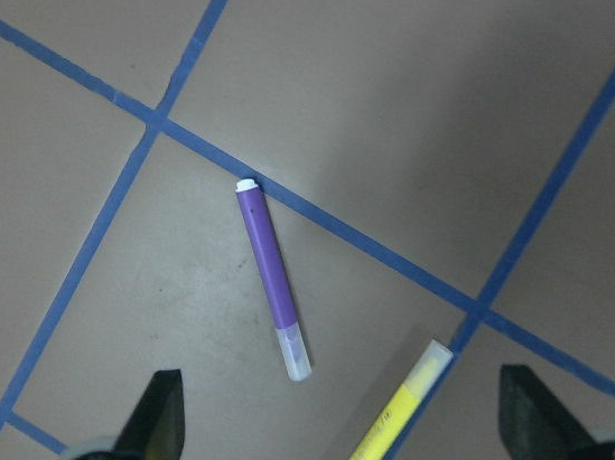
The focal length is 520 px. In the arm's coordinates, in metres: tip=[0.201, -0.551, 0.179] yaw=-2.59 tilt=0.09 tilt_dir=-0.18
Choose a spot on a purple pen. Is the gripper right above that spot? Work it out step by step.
Purple pen: pixel (270, 279)
Where the gripper would land: (337, 265)
Gap right in the picture ≈ -0.043 m
Gap up in the picture ≈ -0.007 m
Picture right, in the arm's axes = (cos(yaw), sin(yaw)) = (cos(-2.59), sin(-2.59)) = (-0.852, -0.524)
Picture up, in the arm's axes = (-sin(yaw), cos(yaw)) = (0.524, -0.852)
Move = gap right × picture right + gap up × picture up = -0.043 × (-0.852, -0.524) + (-0.007) × (0.524, -0.852) = (0.033, 0.028) m
Goal = tip + move = (0.201, -0.551) + (0.033, 0.028) = (0.234, -0.523) m
Length of the move = √(0.033² + 0.028²) = 0.043 m
Lined up (within 0.02 m)? 0.043 ≥ 0.02, so no
